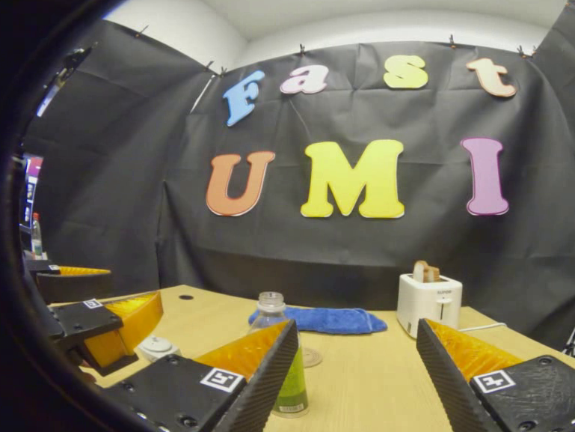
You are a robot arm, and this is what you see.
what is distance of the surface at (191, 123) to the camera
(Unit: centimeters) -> I'd estimate 133.5 cm.
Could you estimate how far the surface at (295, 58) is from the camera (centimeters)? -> Looks like 115.1 cm.
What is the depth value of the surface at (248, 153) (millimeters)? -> Maybe 1047 mm.
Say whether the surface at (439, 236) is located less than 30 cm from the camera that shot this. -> No.
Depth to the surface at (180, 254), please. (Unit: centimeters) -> Depth: 112.6 cm.
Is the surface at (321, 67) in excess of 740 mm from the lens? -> Yes.
